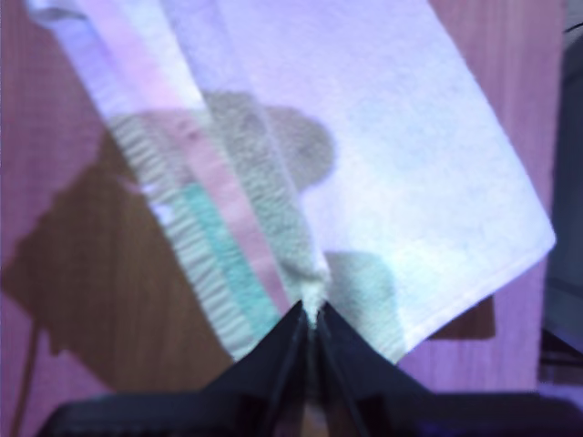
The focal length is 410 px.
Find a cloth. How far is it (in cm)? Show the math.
Location: (316, 147)
Opposite edges: (155, 213), (451, 42)
Size in pixels = √((451 − 155)² + (213 − 42)²) = 342 px
True size ≈ 14.1 cm
Distance = focal length × true size / size in pixels = 410 × 14.1 / 342 = 16.9 cm
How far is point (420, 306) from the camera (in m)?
0.162
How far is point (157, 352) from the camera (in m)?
0.180
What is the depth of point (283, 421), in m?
0.087
